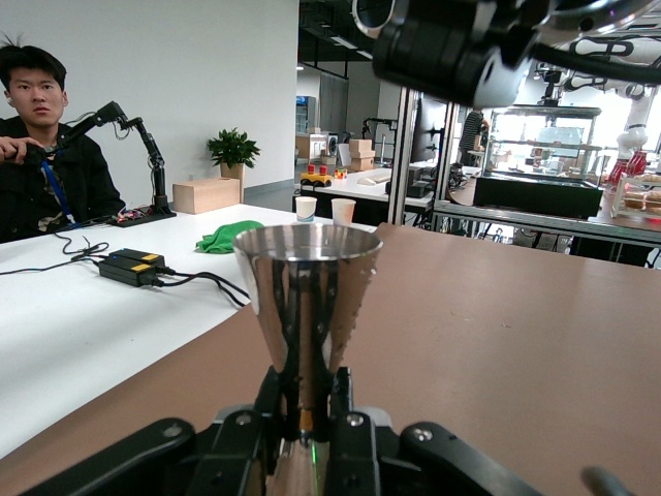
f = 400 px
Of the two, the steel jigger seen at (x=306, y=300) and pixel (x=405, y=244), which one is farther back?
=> pixel (x=405, y=244)
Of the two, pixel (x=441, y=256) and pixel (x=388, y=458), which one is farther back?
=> pixel (x=441, y=256)
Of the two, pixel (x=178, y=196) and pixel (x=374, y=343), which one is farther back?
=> pixel (x=178, y=196)
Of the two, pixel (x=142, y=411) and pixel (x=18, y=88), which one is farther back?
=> pixel (x=18, y=88)
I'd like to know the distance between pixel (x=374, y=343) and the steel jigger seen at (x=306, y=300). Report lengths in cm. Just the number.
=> 48.9
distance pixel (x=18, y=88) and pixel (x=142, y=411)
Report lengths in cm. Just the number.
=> 129.9
